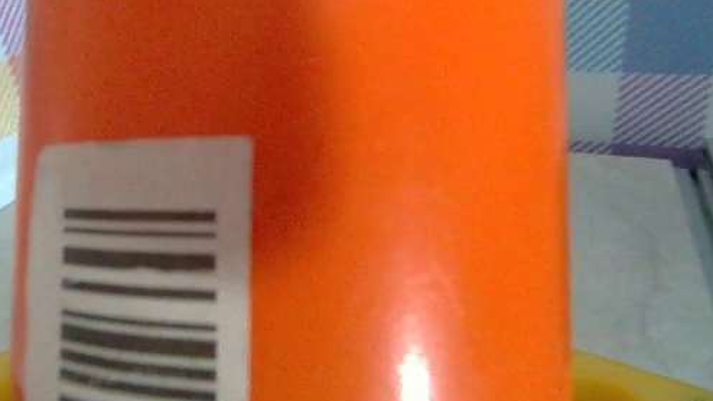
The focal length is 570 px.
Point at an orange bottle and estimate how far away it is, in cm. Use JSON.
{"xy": [303, 149], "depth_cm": 4.8}
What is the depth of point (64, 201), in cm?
5.4
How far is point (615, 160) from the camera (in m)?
0.612
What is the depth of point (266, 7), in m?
0.049
